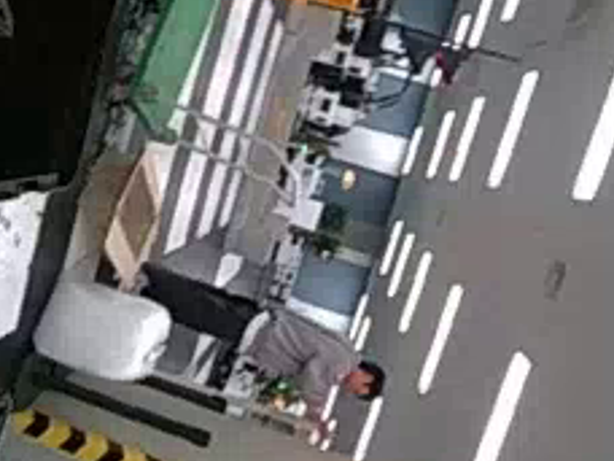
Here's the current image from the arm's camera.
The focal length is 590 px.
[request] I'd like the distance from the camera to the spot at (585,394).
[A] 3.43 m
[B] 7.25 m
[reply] [A]
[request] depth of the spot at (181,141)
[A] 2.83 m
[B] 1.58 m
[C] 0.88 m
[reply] [A]
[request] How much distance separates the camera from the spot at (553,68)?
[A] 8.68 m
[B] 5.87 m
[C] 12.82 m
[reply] [B]
